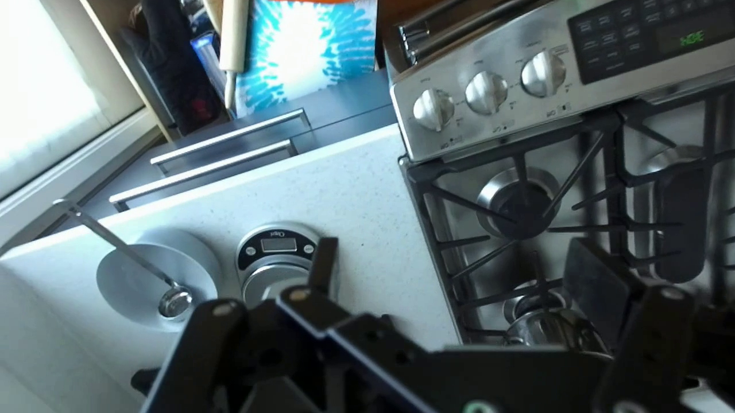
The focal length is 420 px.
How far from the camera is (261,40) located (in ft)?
3.417

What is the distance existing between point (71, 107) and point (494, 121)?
1.147m

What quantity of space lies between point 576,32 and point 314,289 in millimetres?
533

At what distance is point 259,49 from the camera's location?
105.2 centimetres

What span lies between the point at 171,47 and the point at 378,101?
0.692 meters

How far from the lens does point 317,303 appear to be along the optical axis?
11.3 cm

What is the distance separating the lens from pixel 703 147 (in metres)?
0.568

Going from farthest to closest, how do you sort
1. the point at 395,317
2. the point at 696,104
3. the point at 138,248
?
the point at 395,317 > the point at 138,248 > the point at 696,104

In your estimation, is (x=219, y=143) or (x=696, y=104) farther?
(x=219, y=143)

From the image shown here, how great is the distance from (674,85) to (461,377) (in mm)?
603

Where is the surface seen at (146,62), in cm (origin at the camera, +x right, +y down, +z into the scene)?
(-59.6, -38.6, 112.2)

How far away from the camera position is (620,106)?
53.8cm

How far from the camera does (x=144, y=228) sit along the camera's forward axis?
2.139 feet

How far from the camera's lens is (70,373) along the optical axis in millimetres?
738

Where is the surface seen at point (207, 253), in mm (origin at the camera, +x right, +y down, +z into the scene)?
(-248, 71, 640)

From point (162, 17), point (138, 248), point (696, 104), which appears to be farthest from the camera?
point (162, 17)

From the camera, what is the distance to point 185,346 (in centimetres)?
9.5

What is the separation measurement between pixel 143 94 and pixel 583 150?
1097 millimetres

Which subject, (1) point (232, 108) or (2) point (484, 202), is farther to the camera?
(1) point (232, 108)

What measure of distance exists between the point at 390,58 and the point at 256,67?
1.338ft

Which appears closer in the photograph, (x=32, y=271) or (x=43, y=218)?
(x=32, y=271)

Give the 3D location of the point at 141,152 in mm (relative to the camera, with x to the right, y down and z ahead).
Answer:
(-635, -152, 1167)

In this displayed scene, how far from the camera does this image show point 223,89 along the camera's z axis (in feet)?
3.686
